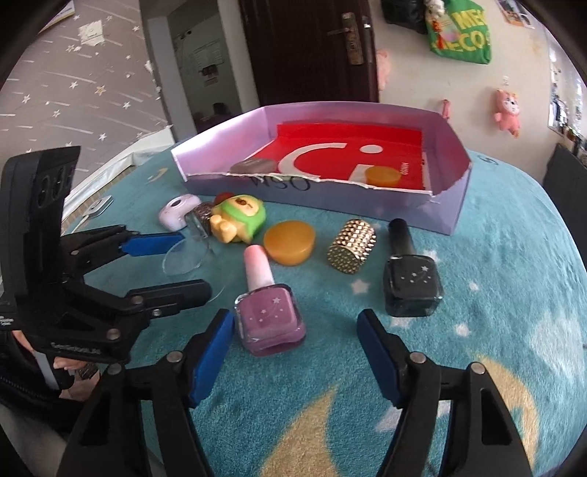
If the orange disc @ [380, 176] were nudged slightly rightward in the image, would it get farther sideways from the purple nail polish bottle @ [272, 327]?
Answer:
yes
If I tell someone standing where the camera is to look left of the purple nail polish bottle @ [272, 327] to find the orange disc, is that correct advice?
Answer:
no
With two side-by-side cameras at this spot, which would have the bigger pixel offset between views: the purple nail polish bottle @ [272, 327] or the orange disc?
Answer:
the purple nail polish bottle
